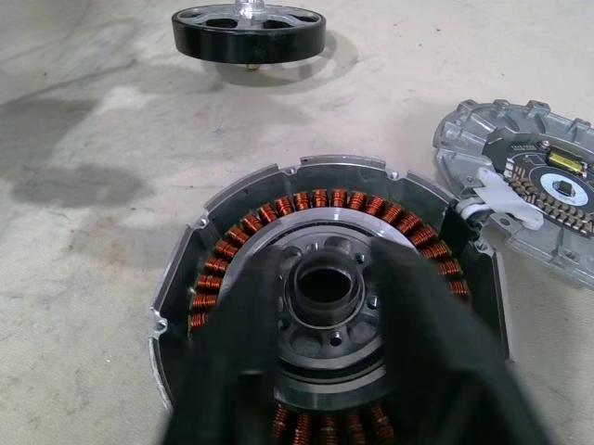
At what distance from the camera does the spot at (x=359, y=17) appear?
A. 0.553 meters B. 0.252 meters C. 0.115 meters
B.
At what distance from the camera does the spot at (x=424, y=296) appear?
A. 0.067 meters B. 0.099 meters C. 0.146 meters
A.
At what distance from the camera does the spot at (x=213, y=263) appear?
A. 0.187 meters B. 0.106 meters C. 0.330 meters
B.
At what distance from the camera does the spot at (x=174, y=99) appear?
A. 0.104 meters B. 0.204 meters
B.
At what distance from the camera does the spot at (x=486, y=121) appear?
A. 0.074 meters B. 0.146 meters C. 0.104 meters
B.
At what distance from the camera does the spot at (x=30, y=57) appear?
A. 0.058 meters B. 0.250 meters C. 0.120 meters
B.
